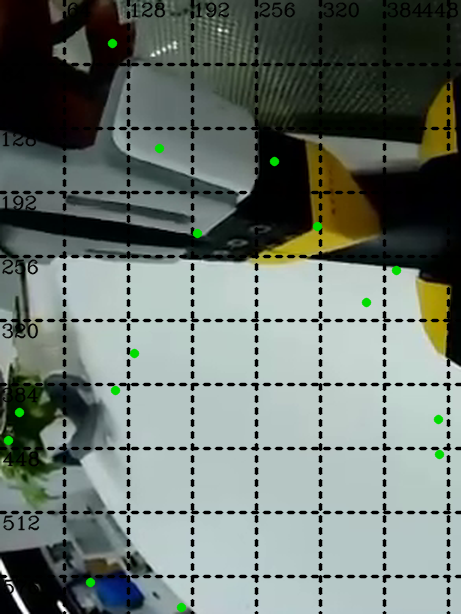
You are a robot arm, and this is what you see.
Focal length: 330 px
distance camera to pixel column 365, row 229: 9.4 centimetres
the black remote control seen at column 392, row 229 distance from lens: 10.1 centimetres
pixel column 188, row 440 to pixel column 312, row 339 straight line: 20.2 centimetres
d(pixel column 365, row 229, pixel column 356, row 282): 5.6 centimetres
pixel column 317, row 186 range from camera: 7.7 centimetres
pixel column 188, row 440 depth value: 31.4 centimetres
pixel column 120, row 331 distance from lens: 39.3 centimetres
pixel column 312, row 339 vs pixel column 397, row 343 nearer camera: pixel column 397, row 343
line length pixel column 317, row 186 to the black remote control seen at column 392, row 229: 4.1 centimetres
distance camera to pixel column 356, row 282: 14.6 centimetres
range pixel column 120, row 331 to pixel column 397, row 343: 33.0 centimetres
